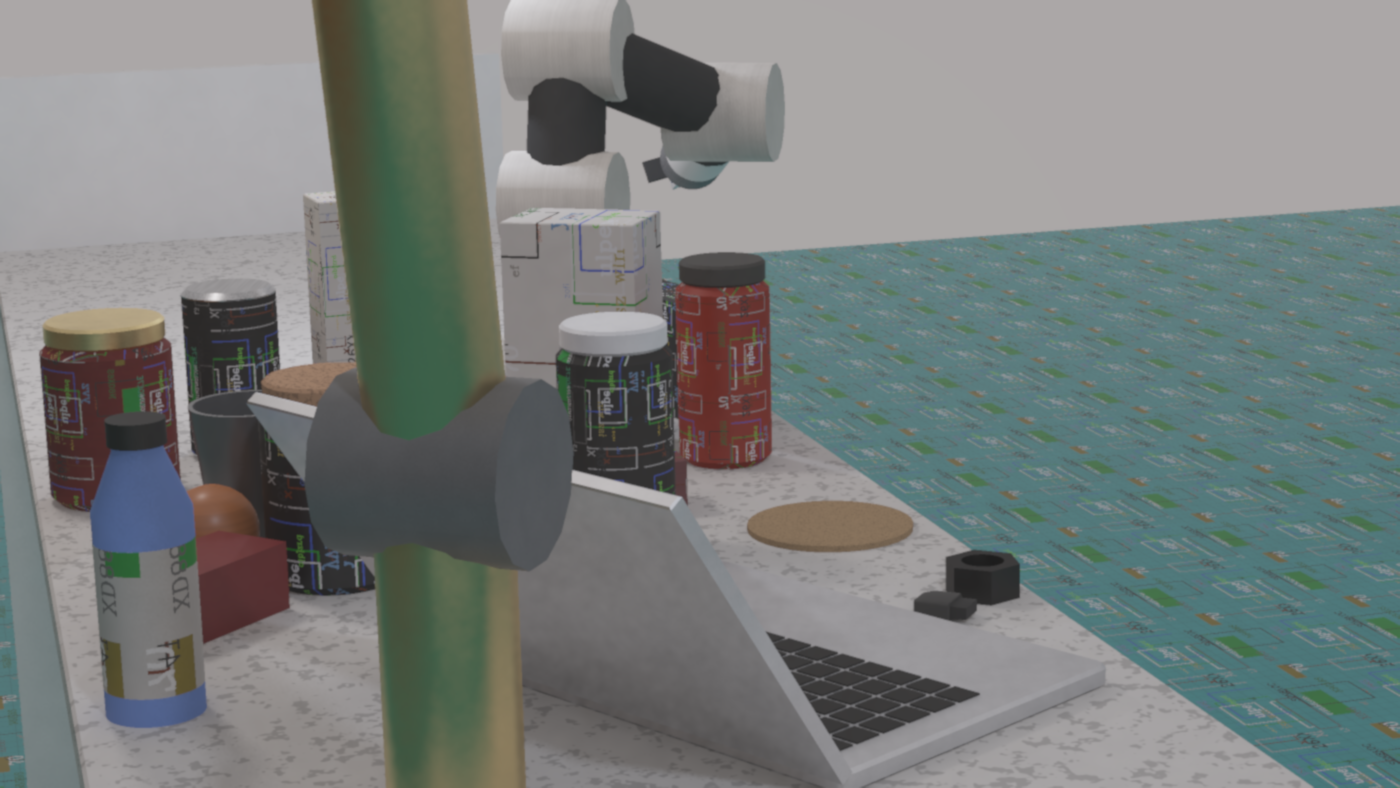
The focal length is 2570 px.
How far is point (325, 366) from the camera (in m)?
1.532
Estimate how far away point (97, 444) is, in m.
1.674
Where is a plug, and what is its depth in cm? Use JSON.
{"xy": [945, 605], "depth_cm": 142.5}
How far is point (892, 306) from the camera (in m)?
5.677
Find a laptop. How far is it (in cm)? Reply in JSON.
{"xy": [712, 665], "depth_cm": 116.8}
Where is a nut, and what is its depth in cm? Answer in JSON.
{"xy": [984, 576], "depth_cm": 145.3}
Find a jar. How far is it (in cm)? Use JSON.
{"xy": [724, 360], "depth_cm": 174.0}
